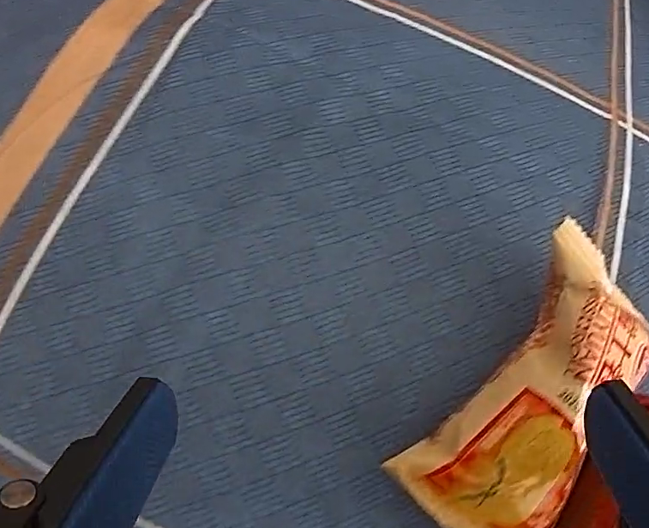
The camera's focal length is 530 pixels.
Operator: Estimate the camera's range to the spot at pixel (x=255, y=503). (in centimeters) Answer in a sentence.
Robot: From where the picture was taken, the spot at pixel (x=255, y=503) is about 14.9cm away.
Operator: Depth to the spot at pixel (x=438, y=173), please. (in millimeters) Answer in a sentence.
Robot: From the lens, the spot at pixel (x=438, y=173) is about 195mm away.
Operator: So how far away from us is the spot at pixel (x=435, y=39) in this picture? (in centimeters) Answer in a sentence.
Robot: The spot at pixel (x=435, y=39) appears at a camera distance of 21.9cm.
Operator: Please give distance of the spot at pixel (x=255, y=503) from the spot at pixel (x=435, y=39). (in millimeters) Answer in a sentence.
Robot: Measured in 3D, the distance from the spot at pixel (x=255, y=503) to the spot at pixel (x=435, y=39) is 200mm.
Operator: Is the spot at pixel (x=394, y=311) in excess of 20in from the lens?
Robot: no
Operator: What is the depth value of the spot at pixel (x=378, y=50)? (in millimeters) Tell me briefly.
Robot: The depth of the spot at pixel (x=378, y=50) is 212mm.
